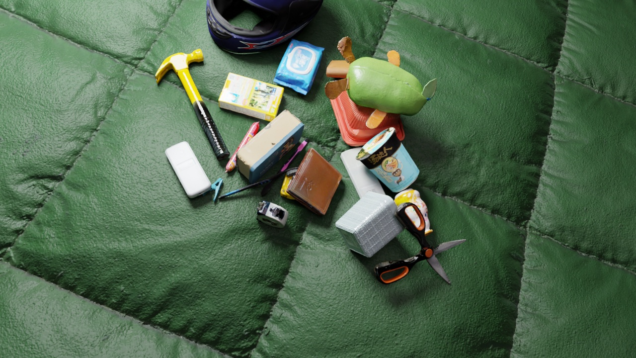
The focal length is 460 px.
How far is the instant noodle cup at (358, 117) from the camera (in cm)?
111.4
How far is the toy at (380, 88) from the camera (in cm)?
103.9
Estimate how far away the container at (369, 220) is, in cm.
97.0
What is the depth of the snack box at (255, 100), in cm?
110.0
